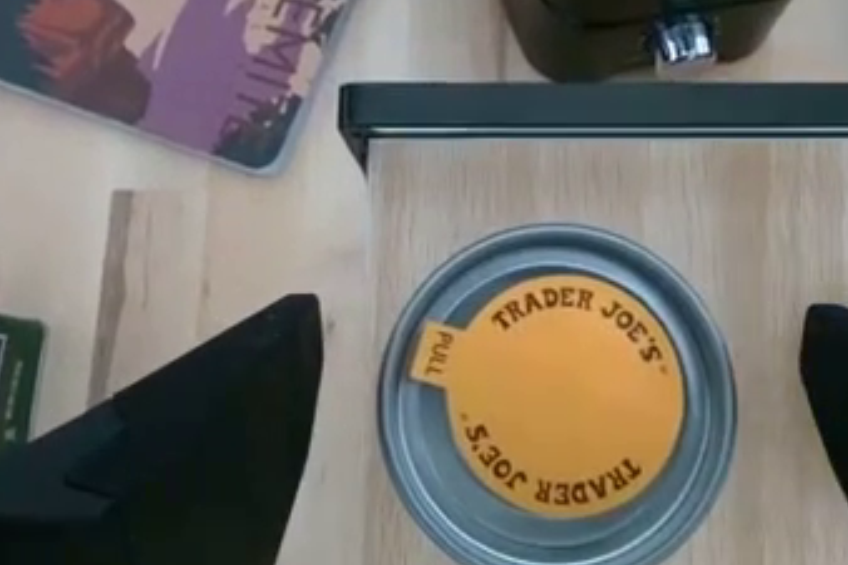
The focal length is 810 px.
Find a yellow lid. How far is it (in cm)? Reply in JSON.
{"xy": [555, 370], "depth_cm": 11.0}
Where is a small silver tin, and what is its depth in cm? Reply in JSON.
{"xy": [533, 553], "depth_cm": 10.4}
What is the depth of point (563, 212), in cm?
21.9
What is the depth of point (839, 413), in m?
0.096
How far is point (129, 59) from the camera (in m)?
0.374
